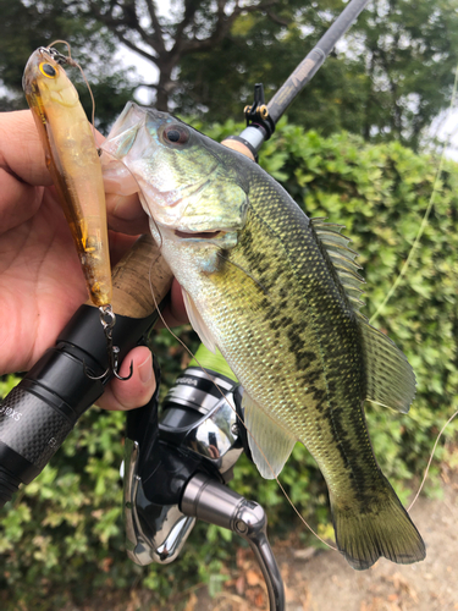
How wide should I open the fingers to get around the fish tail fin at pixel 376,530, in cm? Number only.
4.1
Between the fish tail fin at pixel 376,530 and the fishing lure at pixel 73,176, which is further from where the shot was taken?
fish tail fin
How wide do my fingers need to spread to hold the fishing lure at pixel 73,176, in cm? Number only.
1.6
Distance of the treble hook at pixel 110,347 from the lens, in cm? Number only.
17.6
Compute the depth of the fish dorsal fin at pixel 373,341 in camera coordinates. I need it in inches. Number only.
8.2
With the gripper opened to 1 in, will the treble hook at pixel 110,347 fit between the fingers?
Yep
